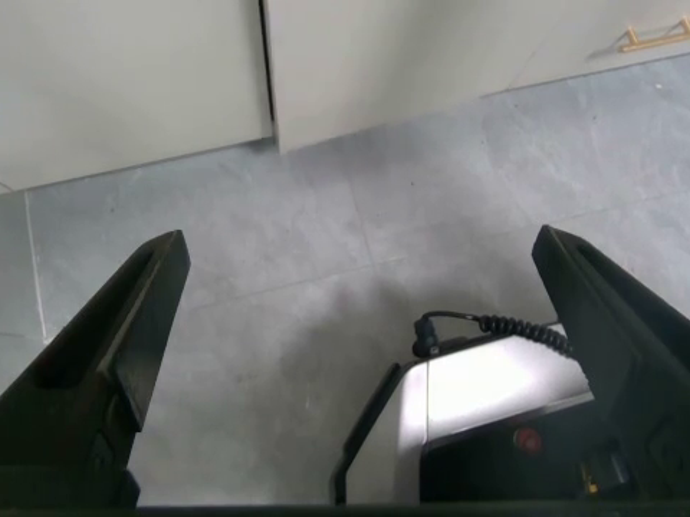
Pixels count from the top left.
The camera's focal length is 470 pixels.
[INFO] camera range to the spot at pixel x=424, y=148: 90 cm.
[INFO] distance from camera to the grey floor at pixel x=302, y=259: 84 cm.
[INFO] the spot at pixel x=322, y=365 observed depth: 80 cm.
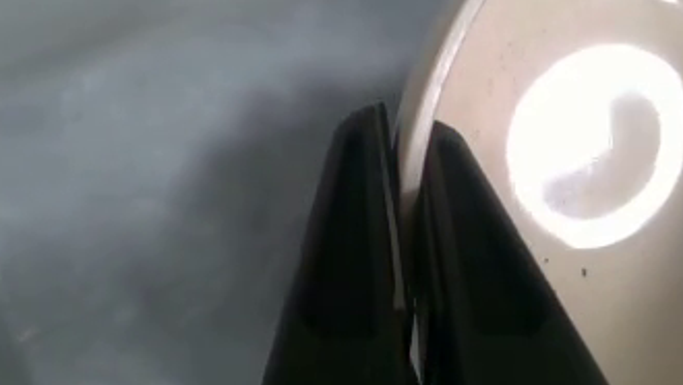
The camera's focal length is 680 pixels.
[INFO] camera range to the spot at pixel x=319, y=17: 73 cm.
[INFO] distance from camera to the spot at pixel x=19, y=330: 72 cm.
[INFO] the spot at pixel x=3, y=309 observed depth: 71 cm.
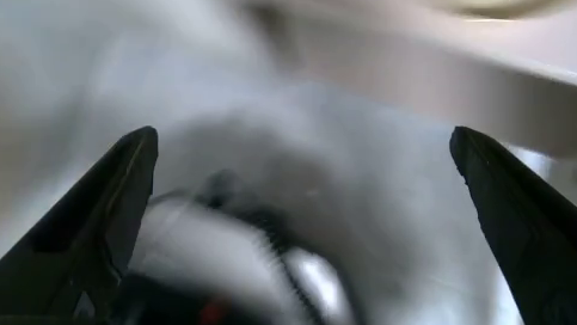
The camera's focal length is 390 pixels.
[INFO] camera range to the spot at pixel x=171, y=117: 81 cm.
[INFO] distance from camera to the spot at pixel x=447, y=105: 60 cm.
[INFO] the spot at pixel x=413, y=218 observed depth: 72 cm.
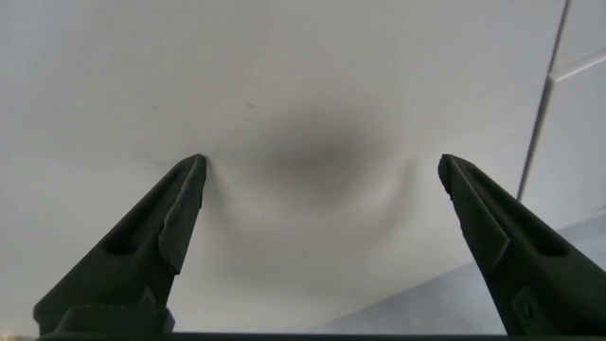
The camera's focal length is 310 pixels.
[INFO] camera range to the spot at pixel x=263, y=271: 27 cm.
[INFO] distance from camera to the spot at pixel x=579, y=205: 30 cm.
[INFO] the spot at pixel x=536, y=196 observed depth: 26 cm.
